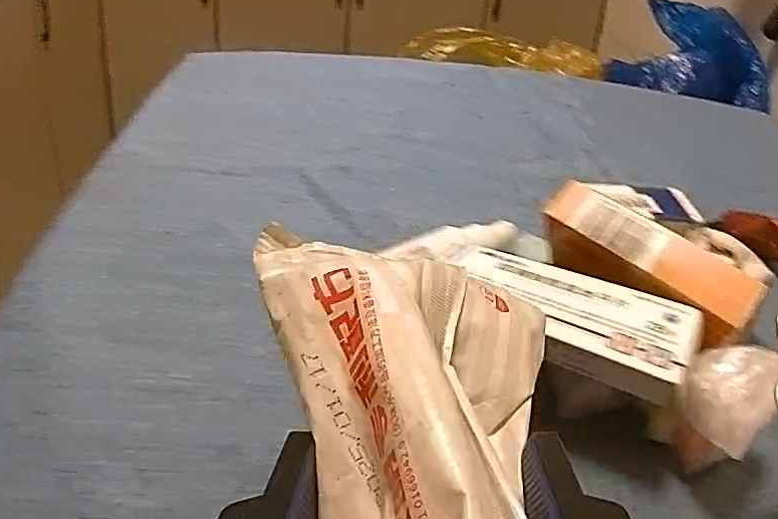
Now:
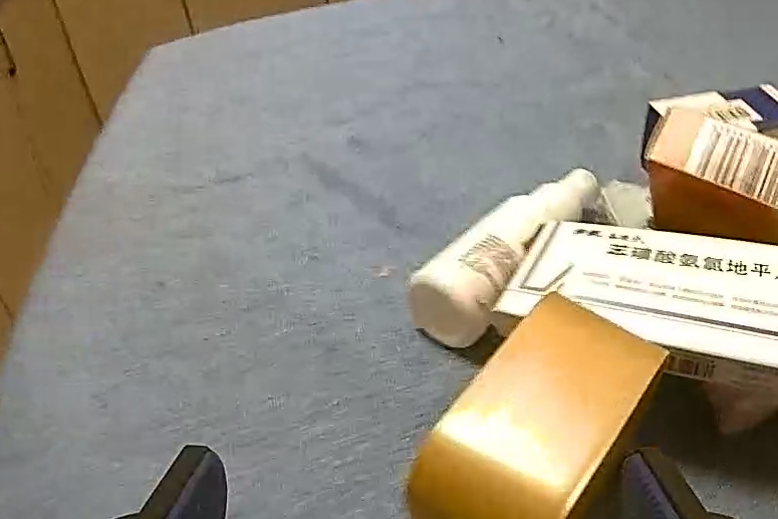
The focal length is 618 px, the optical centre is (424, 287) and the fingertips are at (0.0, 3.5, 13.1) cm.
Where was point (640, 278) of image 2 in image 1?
[514, 285]
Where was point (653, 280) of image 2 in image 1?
[522, 288]
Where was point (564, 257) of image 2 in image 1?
[465, 265]
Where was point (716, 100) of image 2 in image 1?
[627, 191]
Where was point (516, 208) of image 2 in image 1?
[447, 234]
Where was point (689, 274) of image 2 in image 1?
[550, 290]
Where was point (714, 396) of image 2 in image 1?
[556, 382]
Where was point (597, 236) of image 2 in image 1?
[492, 256]
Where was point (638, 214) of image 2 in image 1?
[539, 256]
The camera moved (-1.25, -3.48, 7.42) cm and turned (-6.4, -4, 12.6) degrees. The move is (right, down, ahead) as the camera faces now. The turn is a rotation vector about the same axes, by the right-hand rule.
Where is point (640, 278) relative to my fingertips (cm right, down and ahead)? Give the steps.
In image 1: (514, 285)
Lens distortion: too large to triangulate
Depth by eye ≈ 16.5 cm
Right of the camera ≈ 6.0 cm
Down from the camera ≈ -0.3 cm
Offset = (right, down, depth) − fingertips = (6.0, -0.3, 16.5) − (0.0, 3.5, 13.1) = (6.0, -3.8, 3.4) cm
Would closing now pinch that exact spot? no
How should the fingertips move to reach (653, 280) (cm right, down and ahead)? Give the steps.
In image 1: (522, 288)
Lens distortion: too large to triangulate
Depth by eye ≈ 16.4 cm
Right of the camera ≈ 6.4 cm
Down from the camera ≈ -0.2 cm
Offset = (right, down, depth) − fingertips = (6.4, -0.2, 16.4) − (0.0, 3.5, 13.1) = (6.4, -3.7, 3.3) cm
Would closing now pinch that exact spot? no
